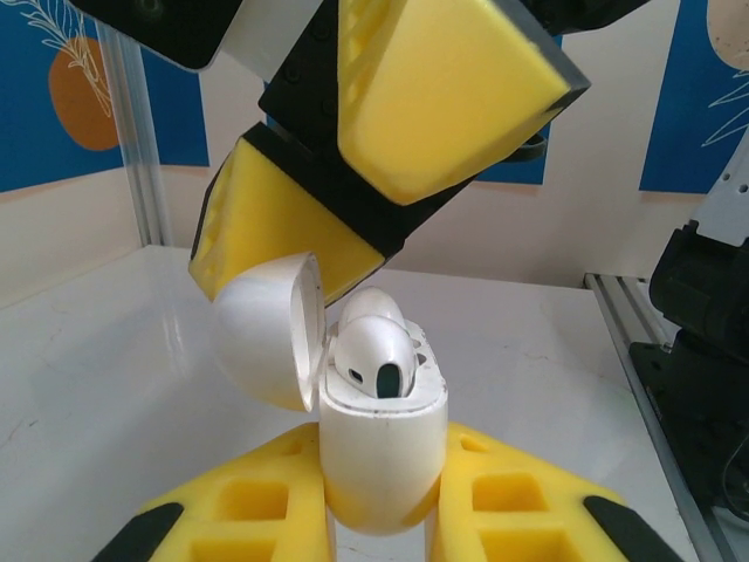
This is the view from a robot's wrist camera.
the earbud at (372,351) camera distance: 68 mm
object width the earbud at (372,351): 13 mm
